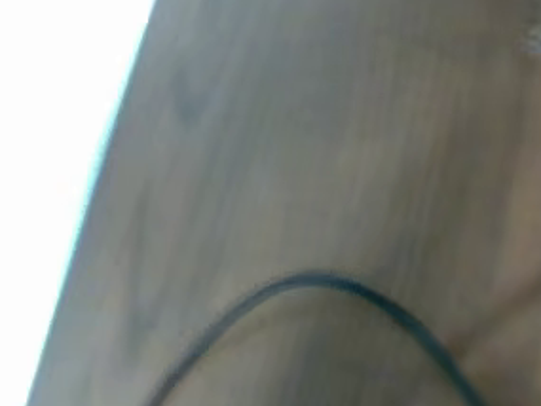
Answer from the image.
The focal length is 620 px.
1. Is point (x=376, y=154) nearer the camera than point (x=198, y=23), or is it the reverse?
point (x=376, y=154)
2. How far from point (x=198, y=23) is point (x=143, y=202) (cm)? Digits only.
11.8
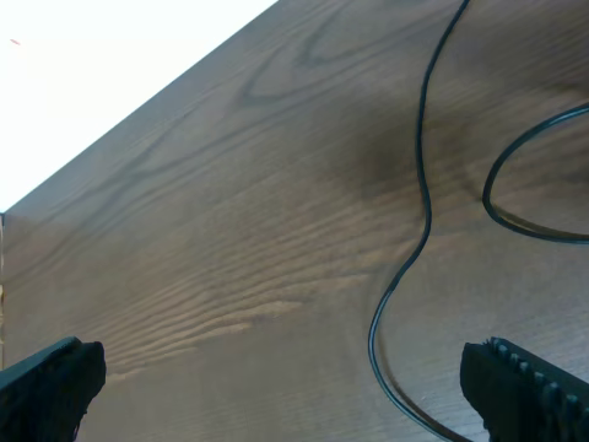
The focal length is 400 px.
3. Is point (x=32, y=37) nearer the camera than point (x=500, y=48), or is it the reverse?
point (x=500, y=48)
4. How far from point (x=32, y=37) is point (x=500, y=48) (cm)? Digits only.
47.8
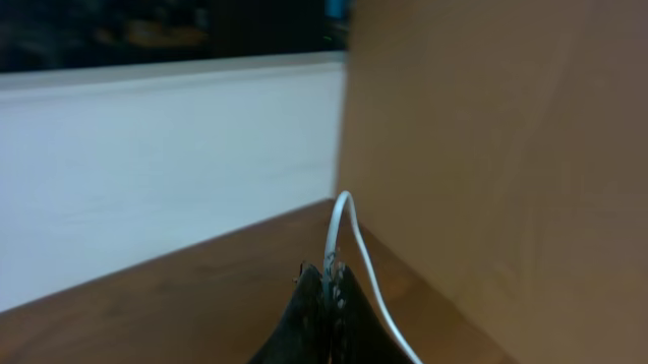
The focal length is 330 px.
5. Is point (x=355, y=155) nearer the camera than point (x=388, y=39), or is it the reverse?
point (x=388, y=39)
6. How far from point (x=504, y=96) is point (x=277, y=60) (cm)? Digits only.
39.3
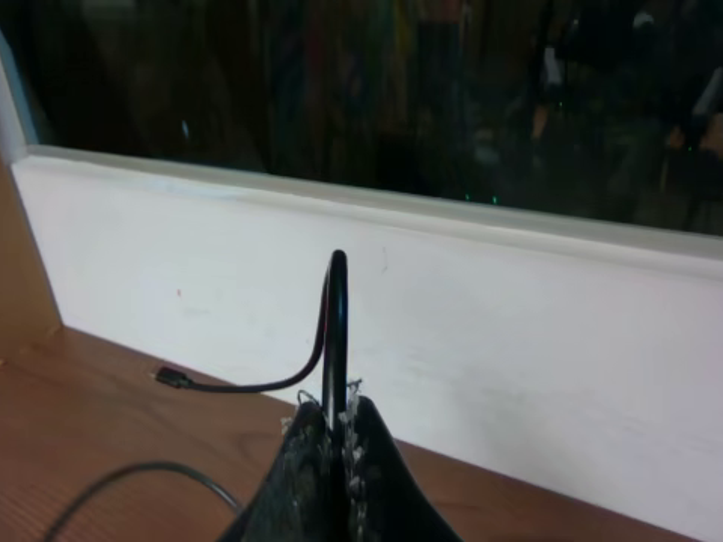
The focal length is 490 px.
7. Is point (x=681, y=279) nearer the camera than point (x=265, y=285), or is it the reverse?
point (x=681, y=279)
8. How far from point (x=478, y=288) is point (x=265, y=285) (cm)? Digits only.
30.8
